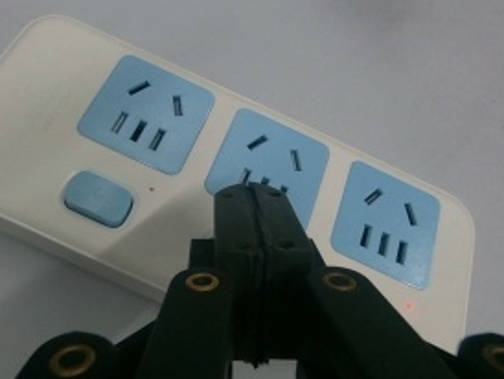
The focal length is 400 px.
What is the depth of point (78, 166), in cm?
11.6
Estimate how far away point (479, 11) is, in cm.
22.4
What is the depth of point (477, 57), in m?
0.209
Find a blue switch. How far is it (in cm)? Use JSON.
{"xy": [98, 197], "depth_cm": 11.3}
